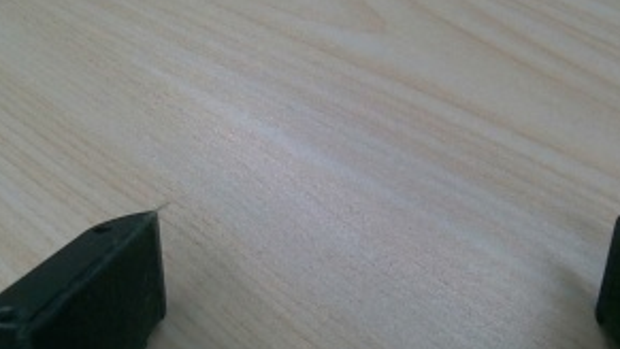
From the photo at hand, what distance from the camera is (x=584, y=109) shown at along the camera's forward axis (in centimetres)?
11.9

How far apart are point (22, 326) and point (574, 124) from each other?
124mm

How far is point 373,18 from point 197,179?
71 mm

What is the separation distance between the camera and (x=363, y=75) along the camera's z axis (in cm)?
12.9

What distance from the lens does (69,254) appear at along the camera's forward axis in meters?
0.067

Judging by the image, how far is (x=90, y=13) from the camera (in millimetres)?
146

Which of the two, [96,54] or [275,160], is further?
[96,54]

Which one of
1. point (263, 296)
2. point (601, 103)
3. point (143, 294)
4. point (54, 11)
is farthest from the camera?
point (54, 11)

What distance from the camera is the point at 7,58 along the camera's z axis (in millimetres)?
138

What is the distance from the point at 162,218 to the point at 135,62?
0.167 feet

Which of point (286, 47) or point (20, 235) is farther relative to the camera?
point (286, 47)

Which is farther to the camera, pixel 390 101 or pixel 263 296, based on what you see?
pixel 390 101

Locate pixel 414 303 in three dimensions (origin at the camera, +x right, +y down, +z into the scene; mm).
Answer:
(22, 28, 97)

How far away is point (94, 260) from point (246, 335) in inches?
1.59

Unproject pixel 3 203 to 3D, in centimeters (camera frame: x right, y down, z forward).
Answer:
(-7.3, 0.7, 11.4)

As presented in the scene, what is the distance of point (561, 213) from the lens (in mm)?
105

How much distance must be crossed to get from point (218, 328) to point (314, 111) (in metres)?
0.059

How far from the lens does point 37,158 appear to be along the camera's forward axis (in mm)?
120

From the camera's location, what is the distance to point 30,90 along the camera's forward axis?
13.1 centimetres

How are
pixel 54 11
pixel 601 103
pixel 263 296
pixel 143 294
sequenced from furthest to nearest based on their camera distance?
1. pixel 54 11
2. pixel 601 103
3. pixel 263 296
4. pixel 143 294

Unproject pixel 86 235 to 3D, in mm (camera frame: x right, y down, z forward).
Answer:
(-35, 10, 74)

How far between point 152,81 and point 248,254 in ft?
0.193

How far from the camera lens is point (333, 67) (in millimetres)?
131
